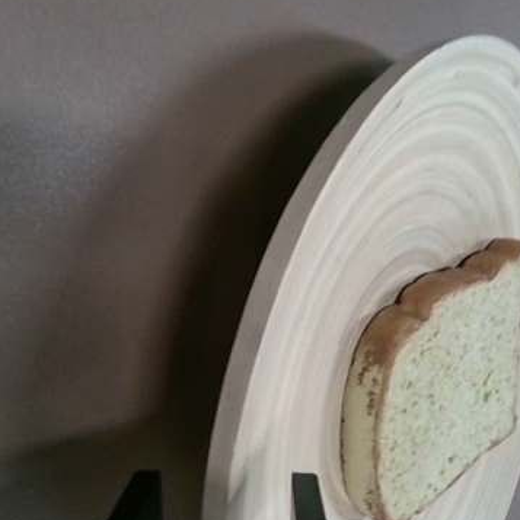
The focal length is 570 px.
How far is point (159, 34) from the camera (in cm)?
15.3
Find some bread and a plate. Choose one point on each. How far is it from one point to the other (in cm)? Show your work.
Bread: pixel (444, 379), depth ≈ 26.3 cm
Plate: pixel (430, 206), depth ≈ 25.1 cm
Offset across the image ≈ 7.9 cm
Depth offset = 26.3 − 25.1 = 1.2 cm
Straight-line distance = √(offset across the image² + depth offset²) = √(7.9² + 1.2²) = 8.0 cm
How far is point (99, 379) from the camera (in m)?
0.159
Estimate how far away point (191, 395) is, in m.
0.189
